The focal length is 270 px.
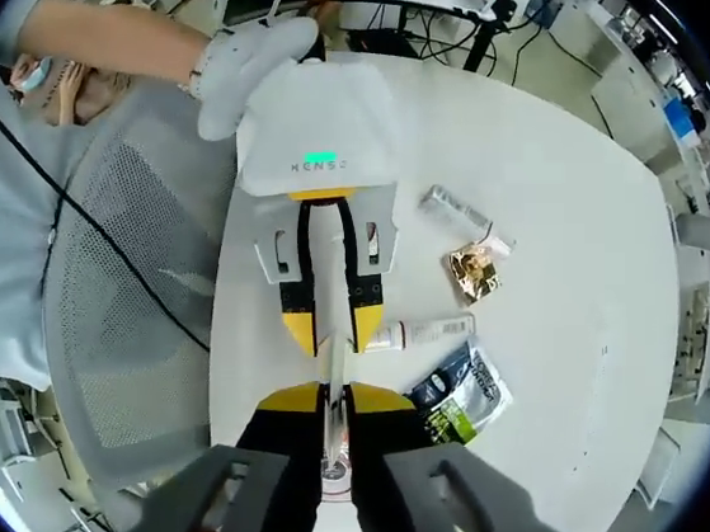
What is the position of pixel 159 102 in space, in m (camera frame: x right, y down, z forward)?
(-0.207, -0.178, 0.189)

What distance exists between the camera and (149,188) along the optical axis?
0.686 ft

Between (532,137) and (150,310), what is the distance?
0.59 metres

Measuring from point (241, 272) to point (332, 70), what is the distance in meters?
0.25

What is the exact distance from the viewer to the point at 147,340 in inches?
8.76

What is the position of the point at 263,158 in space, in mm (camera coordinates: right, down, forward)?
(-30, -36, 81)

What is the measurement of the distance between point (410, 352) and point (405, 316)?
0.04m

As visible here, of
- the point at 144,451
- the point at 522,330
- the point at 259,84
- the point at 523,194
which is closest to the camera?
the point at 259,84

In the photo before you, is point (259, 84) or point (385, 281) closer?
point (259, 84)

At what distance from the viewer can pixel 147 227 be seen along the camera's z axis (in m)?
0.21

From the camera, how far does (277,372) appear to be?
10.34 inches

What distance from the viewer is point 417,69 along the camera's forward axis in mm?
348

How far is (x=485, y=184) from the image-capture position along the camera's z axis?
314mm

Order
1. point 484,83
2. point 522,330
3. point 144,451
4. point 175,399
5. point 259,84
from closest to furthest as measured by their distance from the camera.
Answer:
1. point 259,84
2. point 144,451
3. point 175,399
4. point 522,330
5. point 484,83

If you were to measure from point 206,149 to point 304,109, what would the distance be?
10.55 inches

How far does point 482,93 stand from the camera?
13.66 inches

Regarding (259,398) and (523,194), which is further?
(523,194)

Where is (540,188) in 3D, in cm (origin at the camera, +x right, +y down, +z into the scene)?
(28.1, -11.5, 32.0)

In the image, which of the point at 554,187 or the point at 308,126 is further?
the point at 554,187

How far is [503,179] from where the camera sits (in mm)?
317

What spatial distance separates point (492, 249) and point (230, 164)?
0.34 metres

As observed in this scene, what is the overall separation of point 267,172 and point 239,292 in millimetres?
225

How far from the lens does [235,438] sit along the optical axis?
0.800 ft
